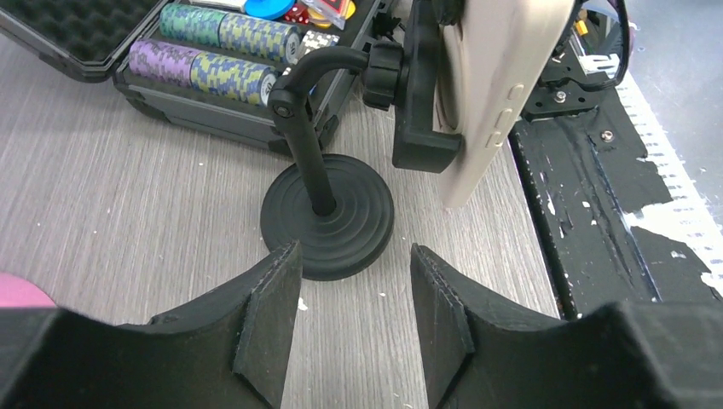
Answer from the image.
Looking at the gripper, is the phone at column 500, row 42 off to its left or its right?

right

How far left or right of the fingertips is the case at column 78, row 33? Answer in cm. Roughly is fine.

left by 26 centimeters

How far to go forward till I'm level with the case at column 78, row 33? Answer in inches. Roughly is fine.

10 inches

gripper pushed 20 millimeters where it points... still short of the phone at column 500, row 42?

no

